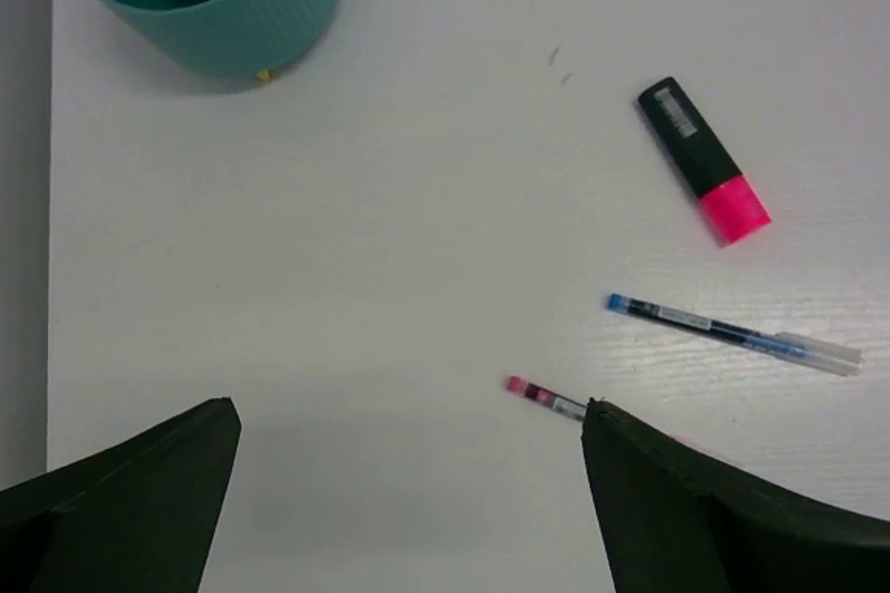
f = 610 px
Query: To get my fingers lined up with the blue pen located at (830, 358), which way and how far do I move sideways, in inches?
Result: Around 9.2 inches right.
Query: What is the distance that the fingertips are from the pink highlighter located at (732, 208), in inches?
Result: Approximately 11.0 inches.
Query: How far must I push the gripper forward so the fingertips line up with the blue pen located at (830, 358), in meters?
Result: Looks like 0.126 meters.
